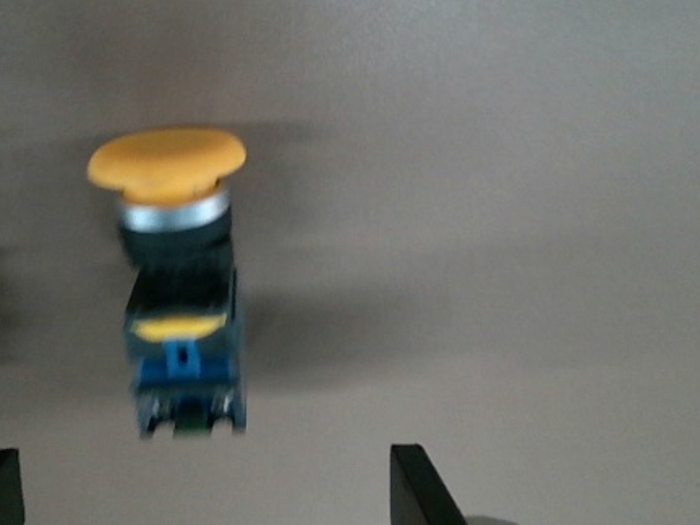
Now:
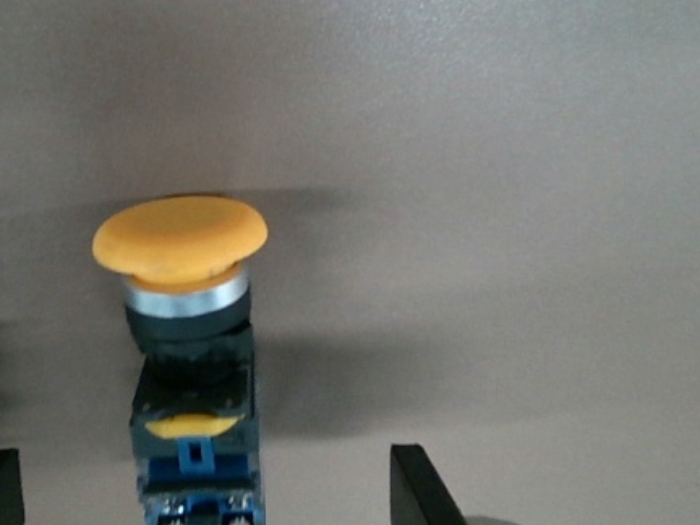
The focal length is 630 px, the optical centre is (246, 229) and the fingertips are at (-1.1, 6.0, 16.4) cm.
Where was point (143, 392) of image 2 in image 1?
[135, 300]
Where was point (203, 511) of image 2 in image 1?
[189, 410]
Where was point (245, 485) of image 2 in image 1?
[227, 383]
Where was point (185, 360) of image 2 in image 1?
[172, 270]
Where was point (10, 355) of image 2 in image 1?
[14, 279]
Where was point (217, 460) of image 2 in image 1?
[202, 364]
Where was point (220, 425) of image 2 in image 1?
[203, 327]
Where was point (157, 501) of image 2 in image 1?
[149, 400]
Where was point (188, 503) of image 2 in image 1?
[176, 401]
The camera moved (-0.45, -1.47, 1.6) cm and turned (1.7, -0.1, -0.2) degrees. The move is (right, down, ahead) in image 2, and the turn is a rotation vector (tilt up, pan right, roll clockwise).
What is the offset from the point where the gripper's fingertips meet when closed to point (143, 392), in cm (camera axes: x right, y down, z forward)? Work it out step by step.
Match in image 1: (135, 300)
Lens distortion: small
With the camera's turn undone = (135, 300) rotated by (-1.7, 0.1, 0.2) degrees = (135, 319)
Disparity in y = 319 - 392 = -73 px
Pixels from centre = 319 - 229 = 90 px
Depth = (focal length · move down - pixels from centre · move ahead) / disparity = (630 · (-1.47) - 90 · 1.6) / (-73) = (-926.1 - 144) / (-73) = -1070.1 / (-73) = 14.7 cm
Right of the camera = (x - centre x) · depth / focal length = (143 - 246) · 14.7 / 630 = -2.4 cm
Down from the camera = (y - centre y) · depth / focal length = (392 - 229) · 14.7 / 630 = 3.8 cm
From the fingertips = (right, down, depth) - fingertips = (-2.4, 3.8, 14.7) - (-1.1, 6.0, 16.4) = (-1.3, -2.2, -1.7) cm
Is that point where the fingertips would close? no
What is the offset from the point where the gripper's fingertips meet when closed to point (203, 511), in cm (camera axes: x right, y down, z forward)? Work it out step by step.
Match in image 1: (189, 410)
Lens distortion: small
With the camera's turn undone = (189, 410) rotated by (-1.7, 0.1, 0.2) degrees = (189, 430)
Disparity in y = 430 - 511 = -81 px
Pixels from centre = 430 - 229 = 201 px
Depth = (focal length · move down - pixels from centre · move ahead) / disparity = (630 · (-1.47) - 201 · 1.6) / (-81) = (-926.1 - 321.6) / (-81) = -1247.7 / (-81) = 15.4 cm
Right of the camera = (x - centre x) · depth / focal length = (203 - 246) · 15.4 / 630 = -1.1 cm
Down from the camera = (y - centre y) · depth / focal length = (511 - 229) · 15.4 / 630 = 6.9 cm
From the fingertips = (right, down, depth) - fingertips = (-1.1, 6.9, 15.4) - (-1.1, 6.0, 16.4) = (0.0, 0.9, -1.0) cm
Is that point where the fingertips would close? yes
